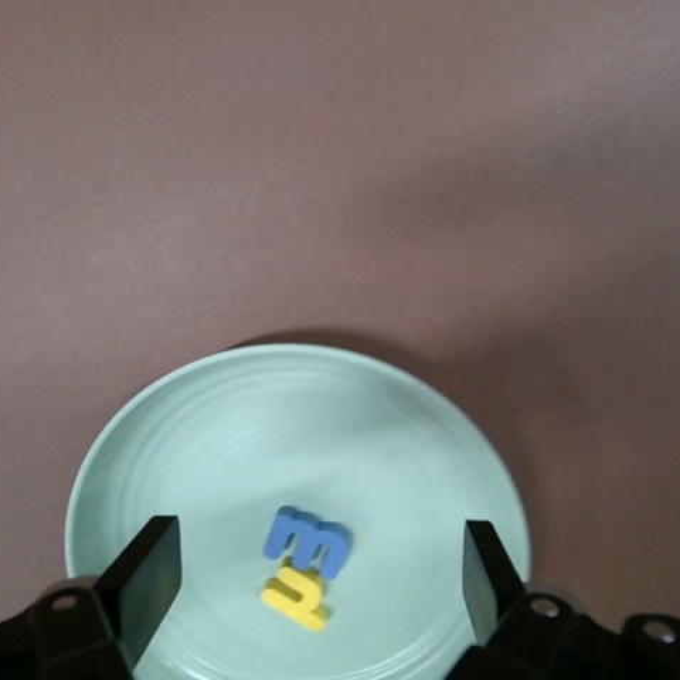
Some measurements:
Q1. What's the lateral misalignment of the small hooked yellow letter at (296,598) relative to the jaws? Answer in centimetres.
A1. 2 cm to the left

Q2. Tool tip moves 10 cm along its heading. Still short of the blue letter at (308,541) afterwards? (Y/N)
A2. N

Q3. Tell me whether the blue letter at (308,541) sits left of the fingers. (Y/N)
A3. Y

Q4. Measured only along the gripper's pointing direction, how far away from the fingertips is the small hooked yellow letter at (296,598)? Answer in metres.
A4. 0.09 m

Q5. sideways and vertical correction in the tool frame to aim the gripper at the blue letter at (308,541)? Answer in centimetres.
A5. 1 cm to the left, 3 cm down

